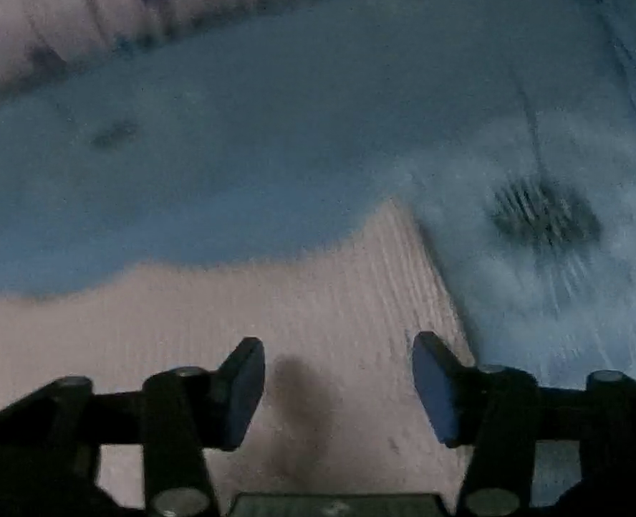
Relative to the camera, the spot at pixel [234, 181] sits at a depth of 32 cm.
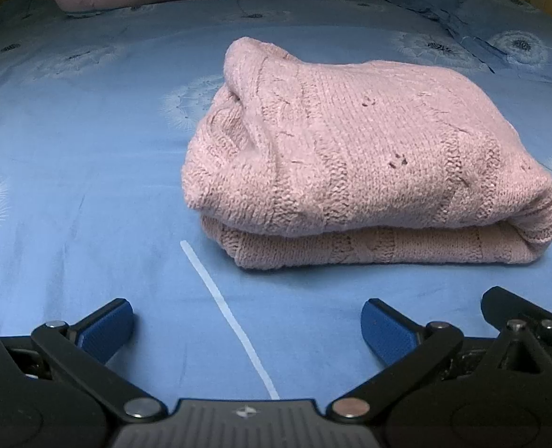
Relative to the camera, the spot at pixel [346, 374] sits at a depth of 15 cm.
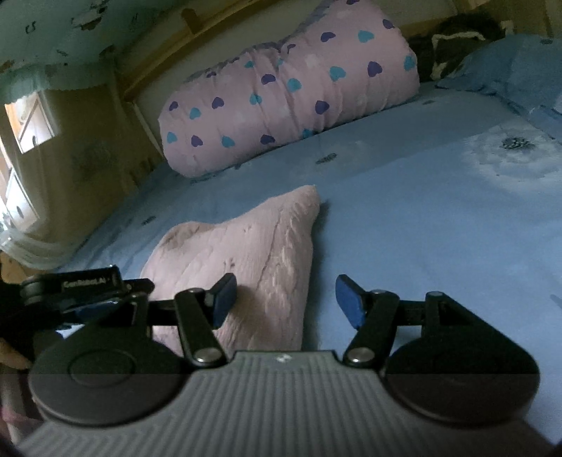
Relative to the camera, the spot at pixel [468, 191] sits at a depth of 22 cm.
